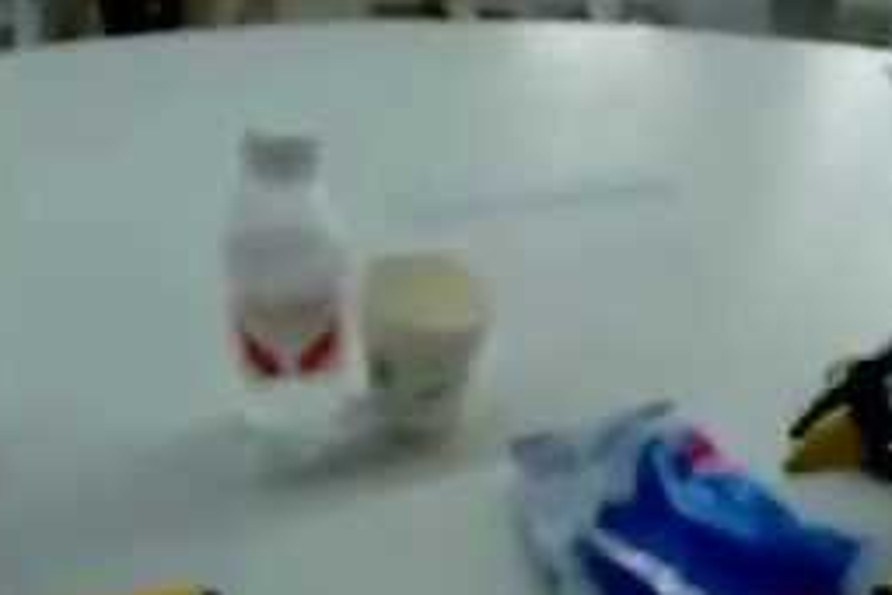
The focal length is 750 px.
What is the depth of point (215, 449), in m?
0.357
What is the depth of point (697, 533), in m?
0.329
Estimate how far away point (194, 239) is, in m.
0.516
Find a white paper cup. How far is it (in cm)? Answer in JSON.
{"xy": [428, 309], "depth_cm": 36.3}
